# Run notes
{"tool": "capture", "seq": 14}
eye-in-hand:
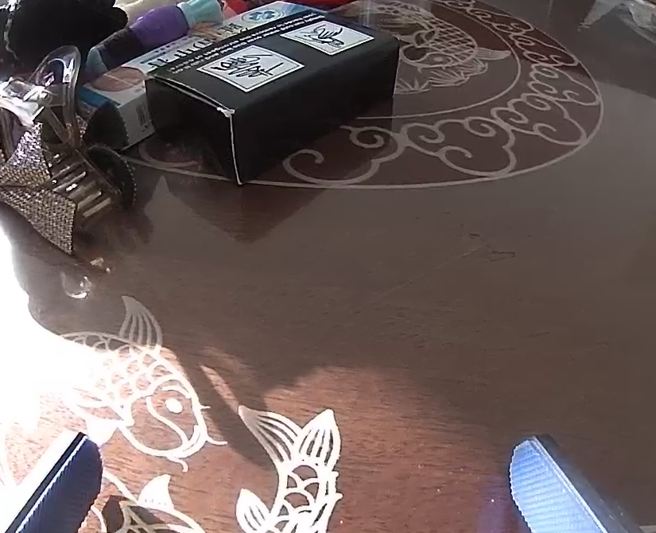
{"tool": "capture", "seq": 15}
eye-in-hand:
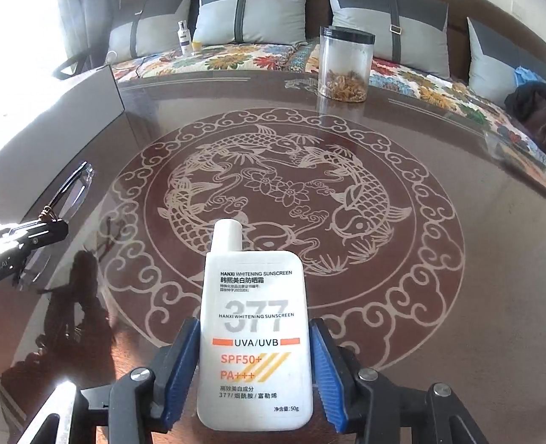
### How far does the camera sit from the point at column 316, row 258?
Roughly 18.8 cm.

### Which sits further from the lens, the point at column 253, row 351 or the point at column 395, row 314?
The point at column 395, row 314.

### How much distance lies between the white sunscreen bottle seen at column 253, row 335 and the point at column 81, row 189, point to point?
Roughly 21.4 cm.

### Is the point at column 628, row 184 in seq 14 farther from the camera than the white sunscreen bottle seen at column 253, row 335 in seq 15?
Yes.

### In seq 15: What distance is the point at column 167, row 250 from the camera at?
Roughly 19.3 cm.

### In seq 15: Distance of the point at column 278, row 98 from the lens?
Roughly 37.3 cm.

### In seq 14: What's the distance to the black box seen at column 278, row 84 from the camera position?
Roughly 17.1 cm.

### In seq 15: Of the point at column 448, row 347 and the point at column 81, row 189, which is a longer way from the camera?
The point at column 81, row 189.

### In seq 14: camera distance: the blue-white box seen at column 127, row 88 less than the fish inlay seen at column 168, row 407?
No.

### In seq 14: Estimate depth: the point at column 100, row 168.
Roughly 17.1 cm.

